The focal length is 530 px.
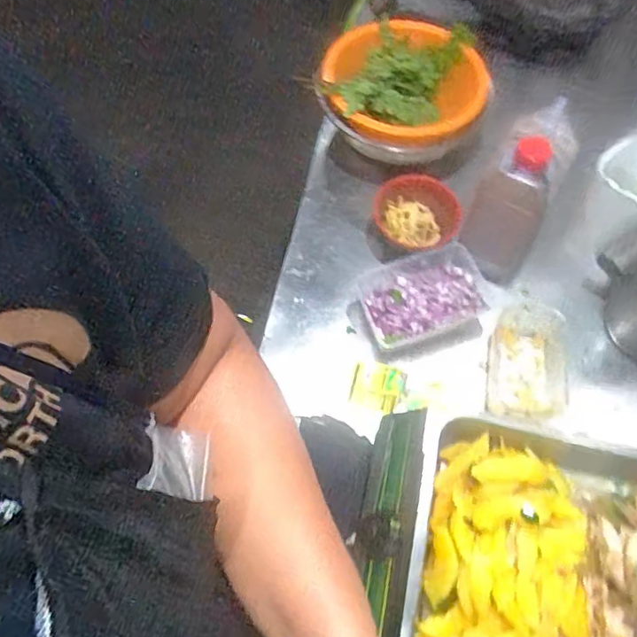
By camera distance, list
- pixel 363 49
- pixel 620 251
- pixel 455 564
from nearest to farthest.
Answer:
1. pixel 455 564
2. pixel 620 251
3. pixel 363 49

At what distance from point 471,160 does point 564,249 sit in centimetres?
19.3

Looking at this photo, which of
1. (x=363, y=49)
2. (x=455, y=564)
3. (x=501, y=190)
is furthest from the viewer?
(x=363, y=49)

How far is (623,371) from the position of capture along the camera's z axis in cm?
76.9

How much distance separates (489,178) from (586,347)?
1.063 feet

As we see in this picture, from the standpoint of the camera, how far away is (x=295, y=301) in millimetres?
785

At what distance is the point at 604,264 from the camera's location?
753 millimetres

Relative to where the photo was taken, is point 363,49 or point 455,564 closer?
point 455,564

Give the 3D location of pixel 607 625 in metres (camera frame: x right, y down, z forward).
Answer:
(0.256, 0.273, 0.468)

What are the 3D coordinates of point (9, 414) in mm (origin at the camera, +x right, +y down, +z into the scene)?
(-107, 33, 181)

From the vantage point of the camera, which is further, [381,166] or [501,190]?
[381,166]

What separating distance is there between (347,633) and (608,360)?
65.1cm

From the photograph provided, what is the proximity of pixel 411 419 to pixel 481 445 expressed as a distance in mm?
110

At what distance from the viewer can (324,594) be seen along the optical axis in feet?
0.975

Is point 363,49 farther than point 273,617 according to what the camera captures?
Yes

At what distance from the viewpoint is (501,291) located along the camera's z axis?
786mm

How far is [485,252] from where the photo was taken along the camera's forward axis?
30.48 inches

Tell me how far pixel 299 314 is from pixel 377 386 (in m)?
0.159

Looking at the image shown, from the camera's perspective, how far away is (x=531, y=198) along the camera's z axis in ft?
2.102

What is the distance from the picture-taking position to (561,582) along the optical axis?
490 millimetres

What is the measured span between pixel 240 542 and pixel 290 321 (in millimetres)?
477

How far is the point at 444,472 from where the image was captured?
53.3 cm

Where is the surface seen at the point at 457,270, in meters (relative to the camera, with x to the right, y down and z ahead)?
(0.198, -0.068, 0.756)
